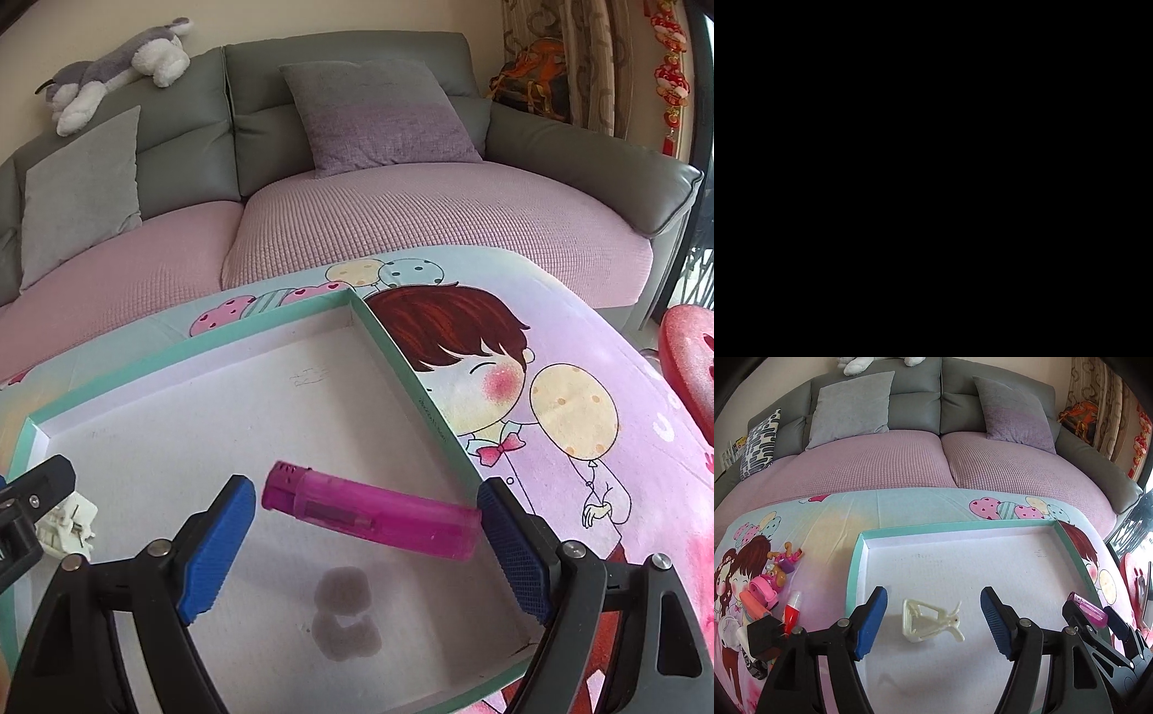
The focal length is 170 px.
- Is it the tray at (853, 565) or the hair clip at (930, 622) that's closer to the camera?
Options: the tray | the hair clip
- the hair clip
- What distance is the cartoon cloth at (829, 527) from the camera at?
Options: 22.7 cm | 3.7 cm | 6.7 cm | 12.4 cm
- 22.7 cm
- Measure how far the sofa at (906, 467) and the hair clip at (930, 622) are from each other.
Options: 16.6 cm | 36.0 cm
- 36.0 cm
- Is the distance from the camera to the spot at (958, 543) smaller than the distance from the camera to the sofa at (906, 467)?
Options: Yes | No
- Yes
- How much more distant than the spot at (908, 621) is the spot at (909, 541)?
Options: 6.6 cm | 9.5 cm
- 9.5 cm
